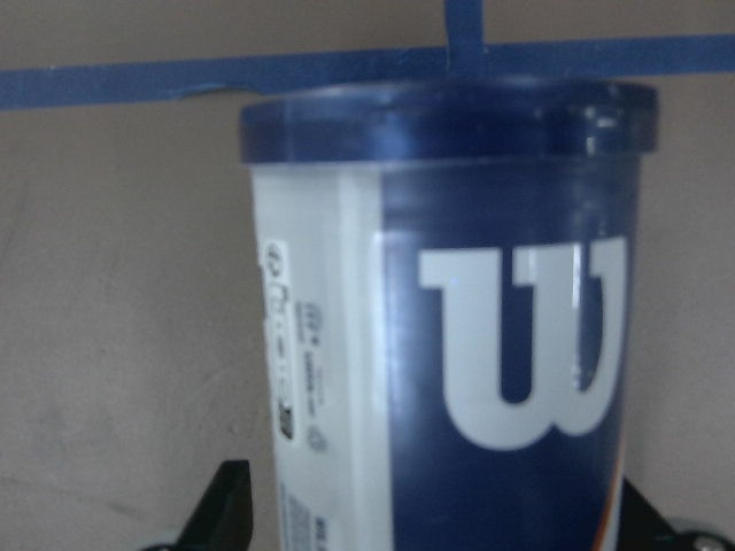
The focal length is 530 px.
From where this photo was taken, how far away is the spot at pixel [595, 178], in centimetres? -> Approximately 7.8 cm.
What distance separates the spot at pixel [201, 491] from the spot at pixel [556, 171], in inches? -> Approximately 5.6 in.
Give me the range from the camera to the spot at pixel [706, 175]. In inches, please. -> Approximately 5.9 in.
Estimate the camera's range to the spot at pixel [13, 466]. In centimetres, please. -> Approximately 16.0 cm.
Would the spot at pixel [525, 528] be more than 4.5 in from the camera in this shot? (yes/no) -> No.
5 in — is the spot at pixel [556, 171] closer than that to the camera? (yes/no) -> Yes.
